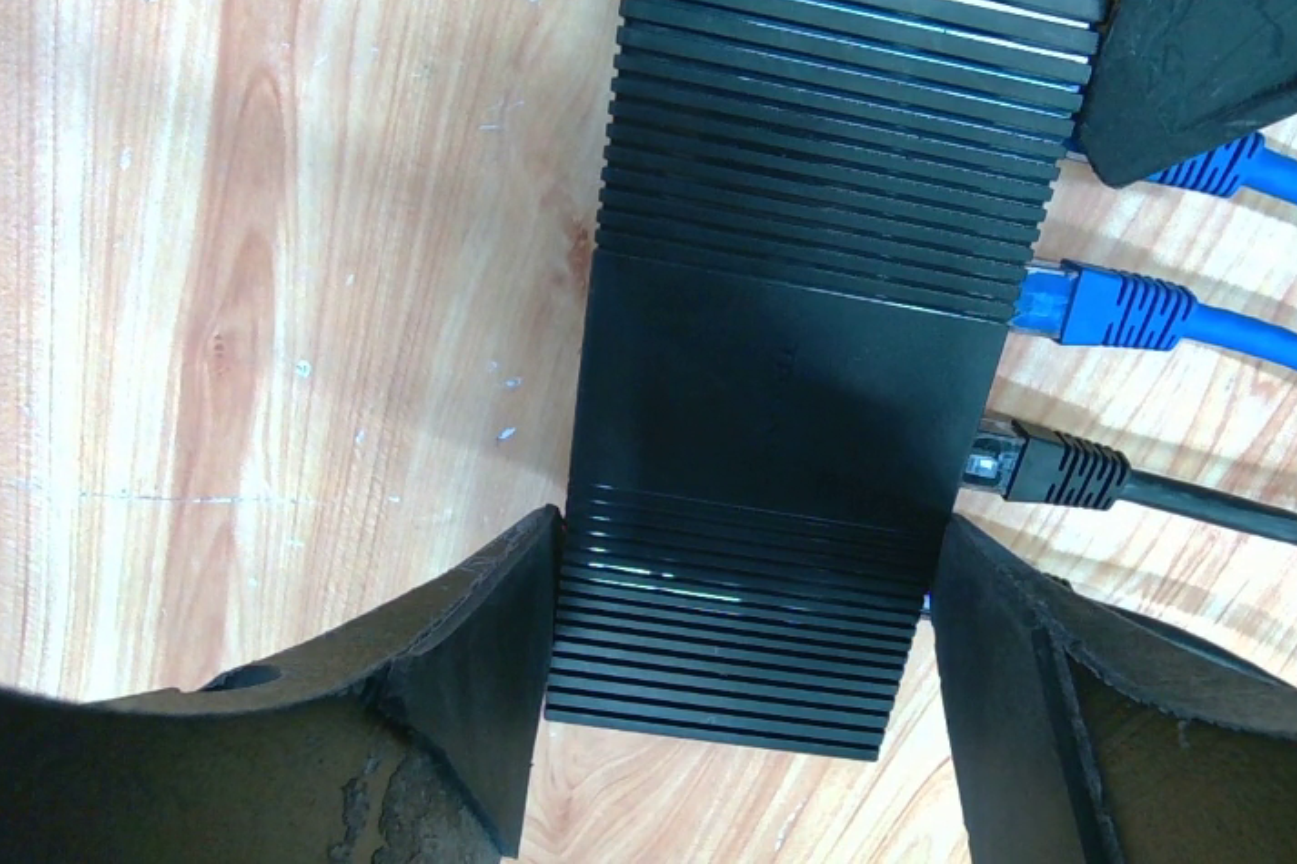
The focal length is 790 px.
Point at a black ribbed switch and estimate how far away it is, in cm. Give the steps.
Position in the image: (790, 355)
Opposite edges: (585, 330), (993, 377)
Apparent span = √((993 - 585)² + (377 - 330)²) = 411 px
Actual span ≈ 6.4 cm
Depth = focal length · actual span / apparent span = 790 · 6.4 / 411 = 12.3 cm
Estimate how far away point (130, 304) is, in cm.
14.6
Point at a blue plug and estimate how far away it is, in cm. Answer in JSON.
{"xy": [1106, 308], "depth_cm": 13.0}
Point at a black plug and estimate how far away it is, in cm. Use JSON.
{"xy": [1054, 468], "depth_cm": 14.2}
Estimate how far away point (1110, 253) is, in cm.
14.4
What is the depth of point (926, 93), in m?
0.108
